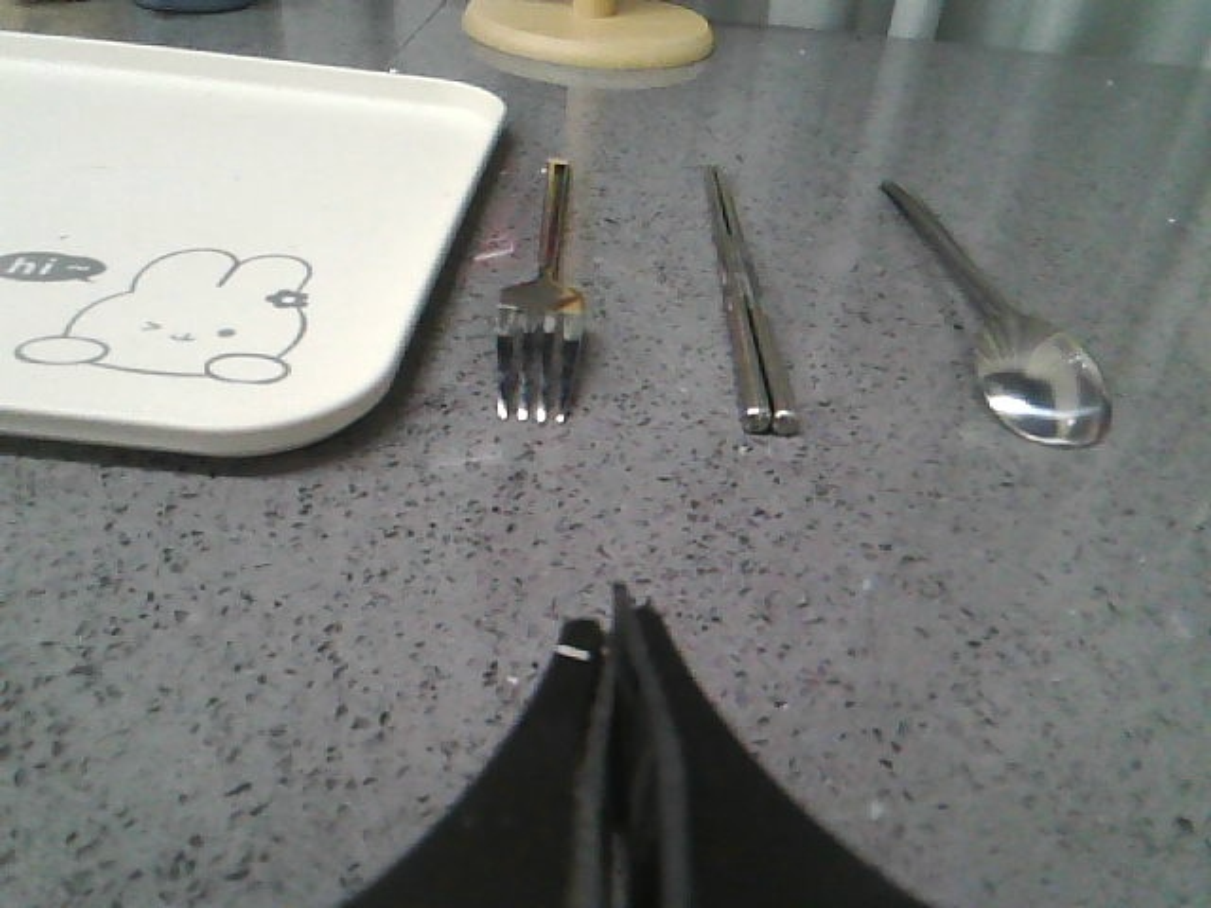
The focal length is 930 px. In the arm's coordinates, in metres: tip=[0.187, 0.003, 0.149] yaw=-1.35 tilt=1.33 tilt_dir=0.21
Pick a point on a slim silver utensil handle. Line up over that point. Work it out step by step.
Slim silver utensil handle: pixel (990, 301)
Where the gripper would land: (611, 882)
Offset right in the image ~ 0.125 m
Offset up in the image ~ 0.194 m
Image right, in the arm's axes = (cos(yaw), sin(yaw)) = (cos(-1.35), sin(-1.35)) = (0.219, -0.976)
Image up, in the arm's axes = (-sin(yaw), cos(yaw)) = (0.976, 0.219)
Move = offset right * image right + offset up * image up = 0.125 * (0.219, -0.976) + 0.194 * (0.976, 0.219) = (0.217, -0.080) m
Goal = tip + move = (0.187, 0.003) + (0.217, -0.080) = (0.404, -0.077) m
Length of the move = sqrt(0.217**2 + (-0.080)**2) = 0.231 m
Lined up to begin with (within 0.02 m)? 0.231 >= 0.02, so no
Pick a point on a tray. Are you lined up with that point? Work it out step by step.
Tray: pixel (229, 227)
Where the gripper would land: (611, 882)
Offset right in the image ~ -0.121 m
Offset up in the image ~ 0.209 m
Image right, in the arm's axes = (cos(yaw), sin(yaw)) = (cos(-1.35), sin(-1.35)) = (0.219, -0.976)
Image up, in the arm's axes = (-sin(yaw), cos(yaw)) = (0.976, 0.219)
Move = offset right * image right + offset up * image up = -0.121 * (0.219, -0.976) + 0.209 * (0.976, 0.219) = (0.177, 0.164) m
Goal = tip + move = (0.187, 0.003) + (0.177, 0.164) = (0.364, 0.167) m
Length of the move = sqrt(0.177**2 + 0.164**2) = 0.241 m
Lined up (within 0.02 m)? 0.241 >= 0.02, so no
